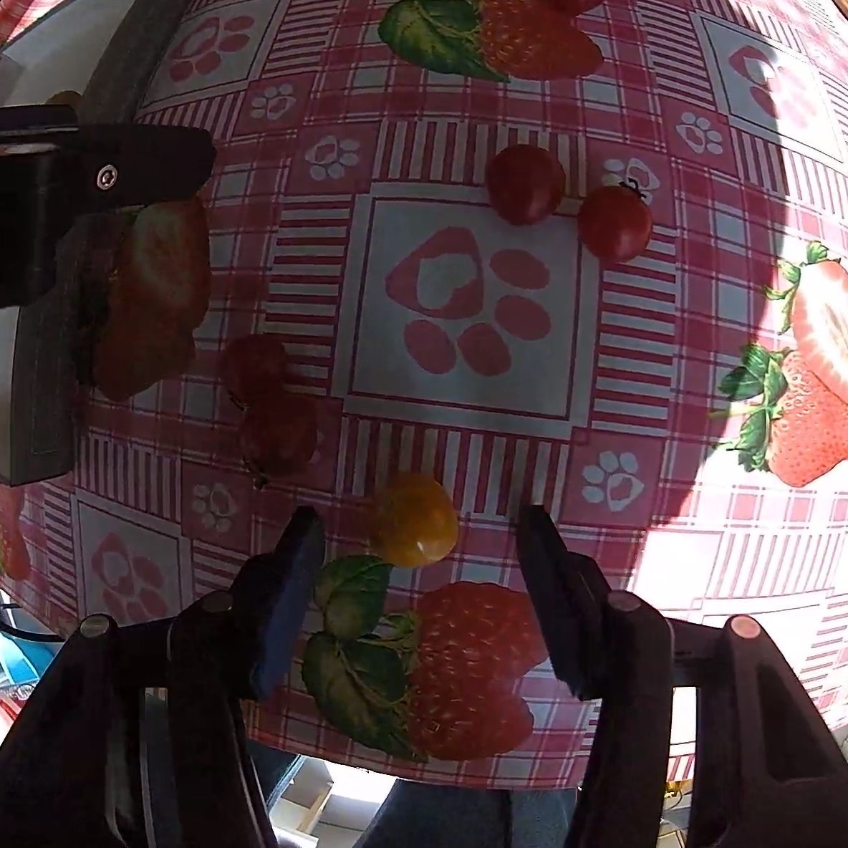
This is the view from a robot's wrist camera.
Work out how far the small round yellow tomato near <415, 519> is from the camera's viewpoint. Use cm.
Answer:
The camera is 10.5 cm from the small round yellow tomato near <415, 519>.
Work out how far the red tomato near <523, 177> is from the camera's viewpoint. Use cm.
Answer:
The camera is 10.5 cm from the red tomato near <523, 177>.
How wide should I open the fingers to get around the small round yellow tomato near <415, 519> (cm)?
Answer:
I'd say 2.2 cm.
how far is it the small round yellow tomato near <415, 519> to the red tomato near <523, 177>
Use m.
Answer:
0.094 m
